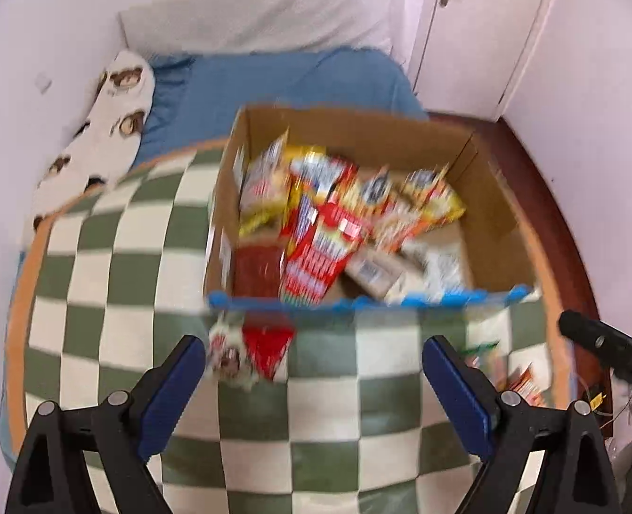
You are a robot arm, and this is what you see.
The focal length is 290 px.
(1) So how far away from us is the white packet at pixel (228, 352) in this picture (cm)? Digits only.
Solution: 29.5
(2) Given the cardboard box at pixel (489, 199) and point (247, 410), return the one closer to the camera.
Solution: point (247, 410)
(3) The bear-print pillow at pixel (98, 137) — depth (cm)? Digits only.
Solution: 83.2
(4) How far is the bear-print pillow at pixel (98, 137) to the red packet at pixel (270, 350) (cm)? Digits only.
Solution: 112.4
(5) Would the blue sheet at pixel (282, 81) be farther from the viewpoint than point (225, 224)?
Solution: yes
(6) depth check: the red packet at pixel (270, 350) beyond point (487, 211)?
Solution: no
